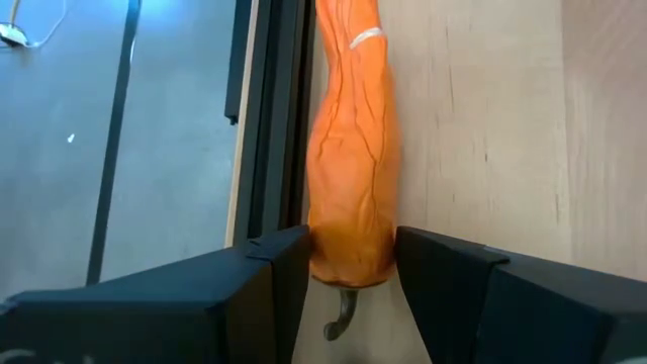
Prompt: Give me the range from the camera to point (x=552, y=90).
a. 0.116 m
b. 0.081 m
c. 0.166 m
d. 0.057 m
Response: a. 0.116 m

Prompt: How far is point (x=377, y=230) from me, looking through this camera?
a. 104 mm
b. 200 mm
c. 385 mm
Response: a. 104 mm

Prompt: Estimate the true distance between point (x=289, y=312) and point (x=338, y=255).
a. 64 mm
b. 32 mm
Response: b. 32 mm

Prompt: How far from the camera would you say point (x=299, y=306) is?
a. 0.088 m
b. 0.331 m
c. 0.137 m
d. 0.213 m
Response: a. 0.088 m

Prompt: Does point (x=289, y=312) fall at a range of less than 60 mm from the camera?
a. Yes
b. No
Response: b. No

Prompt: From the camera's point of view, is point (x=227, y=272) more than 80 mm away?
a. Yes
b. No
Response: b. No

